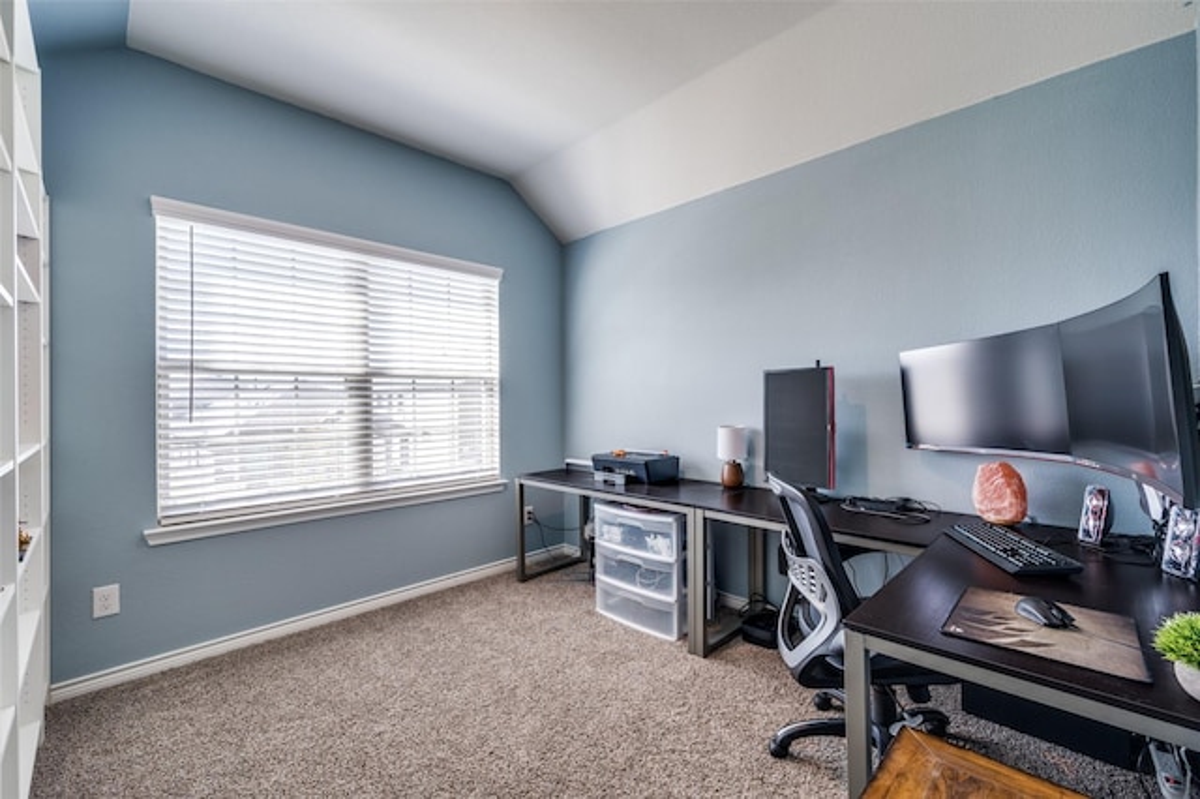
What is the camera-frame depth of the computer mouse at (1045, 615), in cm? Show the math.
Edge pixels: (1015, 606), (1074, 621)
Physical size parallel to the image plane ≈ 12.9 cm
Size in pixels = √((1074 − 1015)² + (621 − 606)²) = 61 px
Focal length ≈ 510 px
Distance from the camera = focal length × physical size / size in pixels = 510 × 12.9 / 61 = 107.9 cm
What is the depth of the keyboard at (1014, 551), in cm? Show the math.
Edge pixels: (959, 522), (1071, 574)
Physical size parallel to the image plane ≈ 35.2 cm
Size in pixels = √((1071 − 959)² + (574 − 522)²) = 123 px
Distance from the camera = focal length × physical size / size in pixels = 510 × 35.2 / 123 = 146.0 cm
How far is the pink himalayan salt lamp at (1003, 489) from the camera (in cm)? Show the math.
Edge pixels: (1000, 460), (1001, 525)
Physical size parallel to the image plane ≈ 23.2 cm
Size in pixels = √((1001 − 1000)² + (525 − 460)²) = 65 px
Distance from the camera = focal length × physical size / size in pixels = 510 × 23.2 / 65 = 182.0 cm
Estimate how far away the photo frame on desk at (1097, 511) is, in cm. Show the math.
Edge pixels: (1101, 485), (1091, 546)
Physical size parallel to the image plane ≈ 19.7 cm
Size in pixels = √((1101 − 1091)² + (546 − 485)²) = 62 px
Distance from the camera = focal length × physical size / size in pixels = 510 × 19.7 / 62 = 162.0 cm
